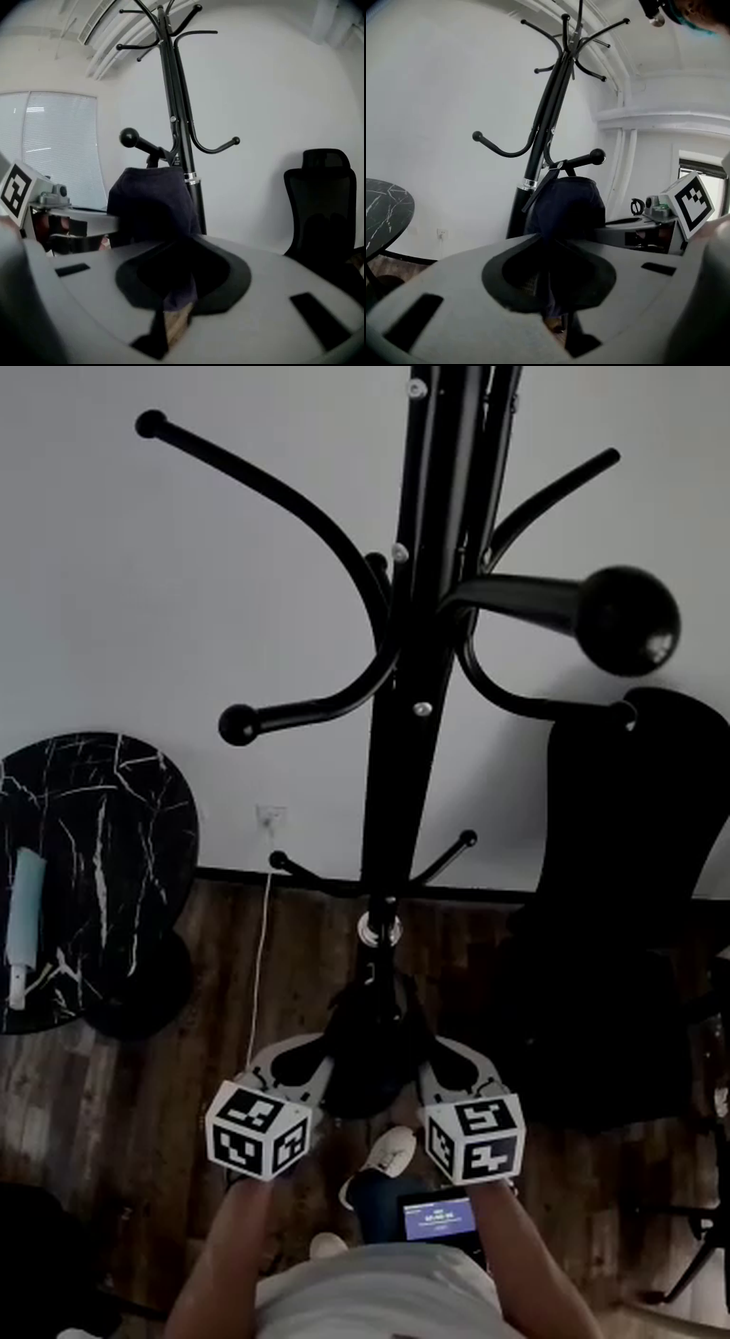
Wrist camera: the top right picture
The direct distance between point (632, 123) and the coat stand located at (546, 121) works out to one hundred fifty-five centimetres.
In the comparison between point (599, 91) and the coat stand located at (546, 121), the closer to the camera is the coat stand located at (546, 121).
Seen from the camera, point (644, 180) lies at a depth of one hundred eleven centimetres.
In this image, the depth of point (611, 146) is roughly one hundred forty-four centimetres.
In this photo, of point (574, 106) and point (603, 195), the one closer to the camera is point (574, 106).
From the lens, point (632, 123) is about one hundred nine centimetres away.
